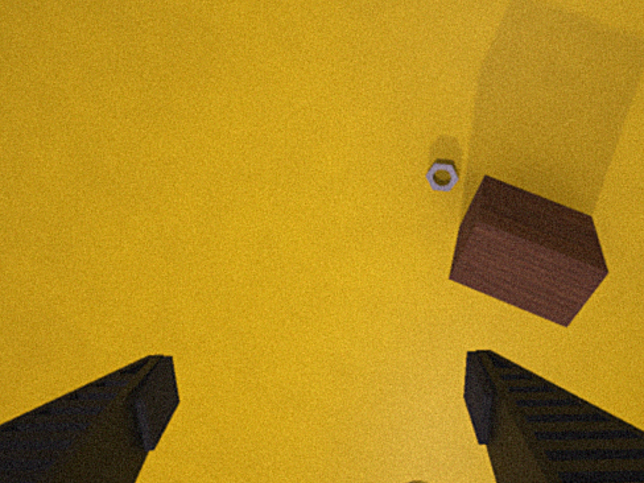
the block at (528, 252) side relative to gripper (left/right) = Right
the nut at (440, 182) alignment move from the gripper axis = 5.6 cm to the right, 1.0 cm up
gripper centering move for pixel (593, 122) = 12.8 cm to the right, 4.6 cm up
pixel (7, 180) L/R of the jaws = Left
